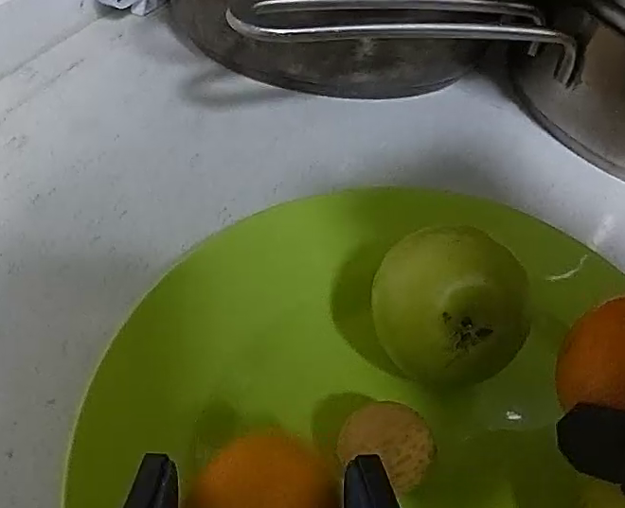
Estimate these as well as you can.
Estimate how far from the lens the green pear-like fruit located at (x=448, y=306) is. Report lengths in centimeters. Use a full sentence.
From the look of it, the green pear-like fruit located at (x=448, y=306) is 15.4 centimeters from the camera.
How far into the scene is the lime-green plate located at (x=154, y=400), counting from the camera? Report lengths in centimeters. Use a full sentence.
The distance between the camera and the lime-green plate located at (x=154, y=400) comes out to 15.7 centimeters.
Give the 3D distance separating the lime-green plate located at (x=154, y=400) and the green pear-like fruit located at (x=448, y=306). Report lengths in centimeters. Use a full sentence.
The straight-line distance between the lime-green plate located at (x=154, y=400) and the green pear-like fruit located at (x=448, y=306) is 8.6 centimeters.
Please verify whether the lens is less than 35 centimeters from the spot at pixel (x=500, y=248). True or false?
True
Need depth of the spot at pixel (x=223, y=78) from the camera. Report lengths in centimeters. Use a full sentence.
Measured from the camera, the spot at pixel (x=223, y=78) is 29.1 centimeters away.
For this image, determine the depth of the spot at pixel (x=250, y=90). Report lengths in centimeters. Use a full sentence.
Along the camera's viewing axis, the spot at pixel (x=250, y=90) is 28.6 centimeters out.
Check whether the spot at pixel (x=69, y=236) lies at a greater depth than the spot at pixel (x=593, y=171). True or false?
False
